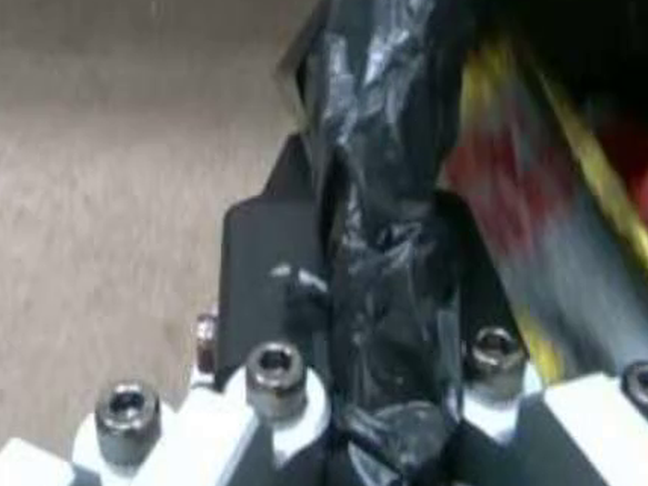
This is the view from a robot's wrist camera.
the depth at the black bag liner at x=391, y=114? Use a full sentence.
=> The distance between the lens and the black bag liner at x=391, y=114 is 10.7 centimetres.
What distance is pixel x=408, y=336 from the camera at? Use a full sentence.
=> Seen from the camera, pixel x=408, y=336 lies at a depth of 10.2 centimetres.
how far behind pixel x=506, y=414, depth-wise, is pixel x=70, y=155? Use a full sentence.
=> The depth of pixel x=70, y=155 exceeds that of pixel x=506, y=414 by 53.0 centimetres.
Depth of pixel x=208, y=423 from the viewer? Use a full sentence.
=> Looking through the camera, pixel x=208, y=423 is about 8.6 centimetres away.
Tell me: pixel x=24, y=286 or pixel x=467, y=320, which is nearer the camera? Use a full sentence.
=> Comparing pixel x=24, y=286 and pixel x=467, y=320, the smaller distance from the camera belongs to pixel x=467, y=320.
